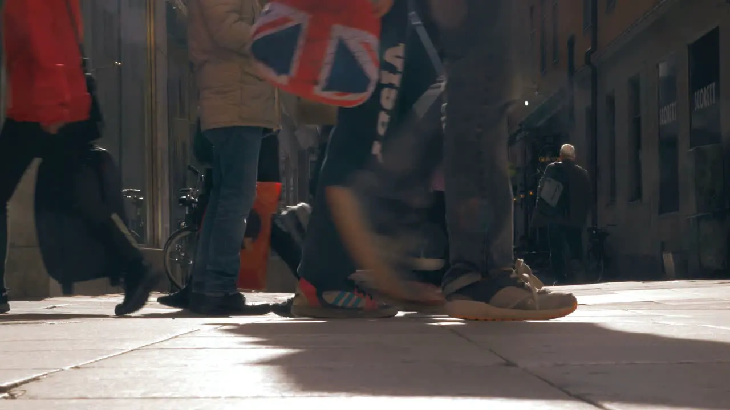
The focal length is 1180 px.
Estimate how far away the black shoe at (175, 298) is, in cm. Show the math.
Edges: (157, 301), (190, 288)
Real size parallel to the image plane ≈ 17.0 cm
Size in pixels = √((190 − 157)² + (301 − 288)²) = 35 px
Depth = focal length × real size ÷ size in pixels = 1180 × 17.0 ÷ 35 = 573.1 cm
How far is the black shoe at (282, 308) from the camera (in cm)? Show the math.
Edges: (271, 306), (292, 306)
Real size parallel to the image plane ≈ 9.0 cm
Size in pixels = 292 − 271 = 21 px
Depth = focal length × real size ÷ size in pixels = 1180 × 9.0 ÷ 21 = 505.7 cm
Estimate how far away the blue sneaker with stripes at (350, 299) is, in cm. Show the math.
Edges: (294, 295), (395, 315)
Real size parallel to the image plane ≈ 36.0 cm
Size in pixels = √((395 − 294)² + (315 − 295)²) = 103 px
Depth = focal length × real size ÷ size in pixels = 1180 × 36.0 ÷ 103 = 412.4 cm
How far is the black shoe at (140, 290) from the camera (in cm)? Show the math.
Edges: (149, 265), (119, 316)
Real size parallel to the image plane ≈ 25.8 cm
Size in pixels = √((149 − 119)² + (316 − 265)²) = 59 px
Depth = focal length × real size ÷ size in pixels = 1180 × 25.8 ÷ 59 = 516.0 cm
